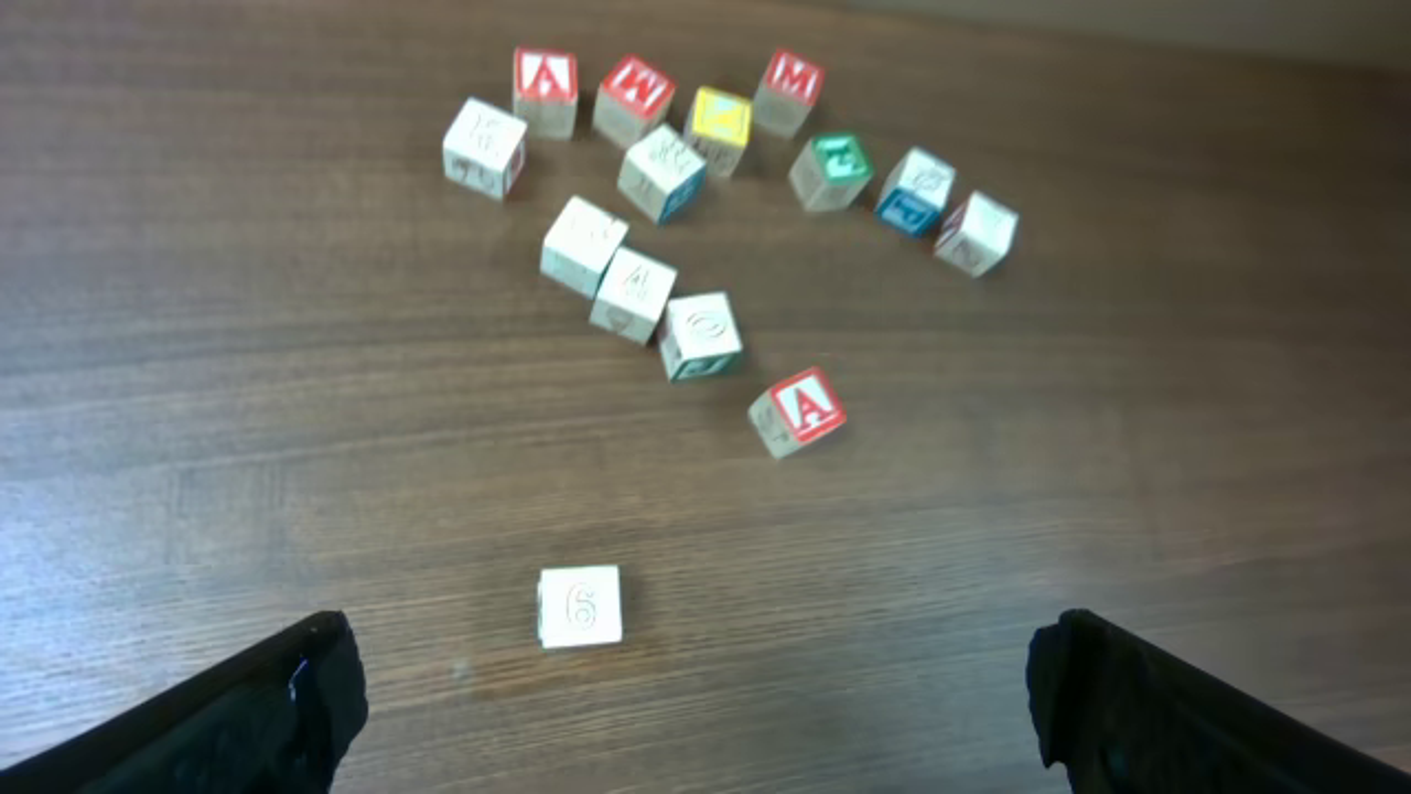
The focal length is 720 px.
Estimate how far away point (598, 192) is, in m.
0.376
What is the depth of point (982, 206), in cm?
40.5
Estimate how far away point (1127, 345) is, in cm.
44.1
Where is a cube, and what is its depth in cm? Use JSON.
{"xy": [585, 234], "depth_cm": 33.2}
